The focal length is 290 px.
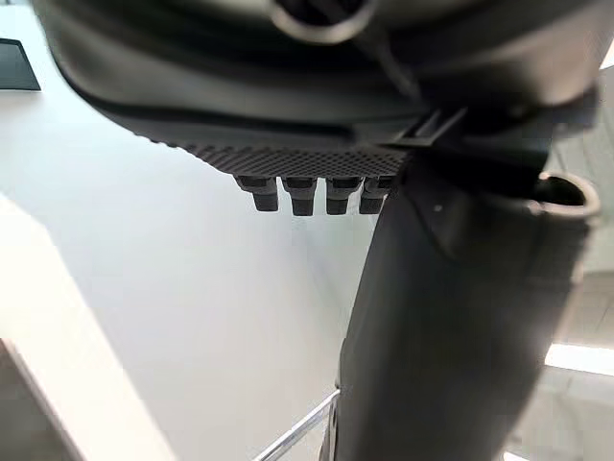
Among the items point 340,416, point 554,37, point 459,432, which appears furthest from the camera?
point 340,416

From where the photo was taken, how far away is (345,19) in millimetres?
39

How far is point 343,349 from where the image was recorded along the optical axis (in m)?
0.077

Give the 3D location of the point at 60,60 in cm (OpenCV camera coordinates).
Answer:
(-3.8, -2.7, 4.1)

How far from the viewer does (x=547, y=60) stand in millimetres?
38

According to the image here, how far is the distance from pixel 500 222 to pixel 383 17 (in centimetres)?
3.3

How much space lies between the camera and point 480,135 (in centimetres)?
4.8

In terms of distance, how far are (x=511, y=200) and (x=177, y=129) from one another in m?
0.057

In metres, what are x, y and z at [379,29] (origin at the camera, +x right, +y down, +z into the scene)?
(0.007, -0.028, 0.037)

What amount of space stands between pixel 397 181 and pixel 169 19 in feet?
0.147

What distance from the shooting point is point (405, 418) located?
0.203 ft

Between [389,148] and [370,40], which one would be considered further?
[389,148]

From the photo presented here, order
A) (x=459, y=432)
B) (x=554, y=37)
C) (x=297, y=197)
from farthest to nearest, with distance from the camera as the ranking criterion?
(x=297, y=197) > (x=459, y=432) > (x=554, y=37)

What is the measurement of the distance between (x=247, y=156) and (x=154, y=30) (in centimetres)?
3.8

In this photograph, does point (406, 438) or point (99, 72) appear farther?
point (406, 438)

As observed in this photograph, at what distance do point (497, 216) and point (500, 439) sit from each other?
44 millimetres

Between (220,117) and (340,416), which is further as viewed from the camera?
(340,416)

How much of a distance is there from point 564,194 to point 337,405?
7.8 centimetres

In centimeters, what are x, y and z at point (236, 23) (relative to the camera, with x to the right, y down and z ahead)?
(-1.2, -3.1, 4.0)

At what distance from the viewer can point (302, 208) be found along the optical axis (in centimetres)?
16.2

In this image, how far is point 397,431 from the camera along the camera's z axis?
6.5cm

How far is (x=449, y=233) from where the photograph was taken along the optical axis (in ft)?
0.156

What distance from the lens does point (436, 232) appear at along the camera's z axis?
0.049 m
